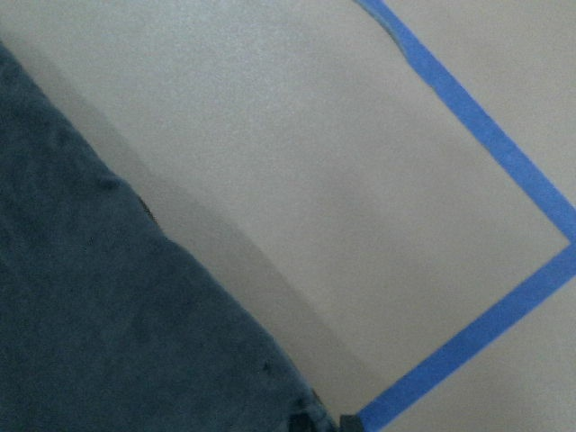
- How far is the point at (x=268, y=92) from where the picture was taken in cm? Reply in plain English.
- The depth of the point at (x=268, y=92) is 18.2 cm.
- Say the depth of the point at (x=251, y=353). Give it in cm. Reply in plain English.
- The depth of the point at (x=251, y=353) is 16.1 cm.
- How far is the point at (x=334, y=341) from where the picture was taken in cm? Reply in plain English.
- From where the picture was taken, the point at (x=334, y=341) is about 16.6 cm away.
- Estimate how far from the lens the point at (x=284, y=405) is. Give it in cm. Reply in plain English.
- The point at (x=284, y=405) sits 15.6 cm from the camera.
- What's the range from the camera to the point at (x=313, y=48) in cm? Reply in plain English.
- The range from the camera to the point at (x=313, y=48) is 18.2 cm.
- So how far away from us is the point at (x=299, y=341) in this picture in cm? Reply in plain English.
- Judging by eye, the point at (x=299, y=341) is 16.8 cm from the camera.
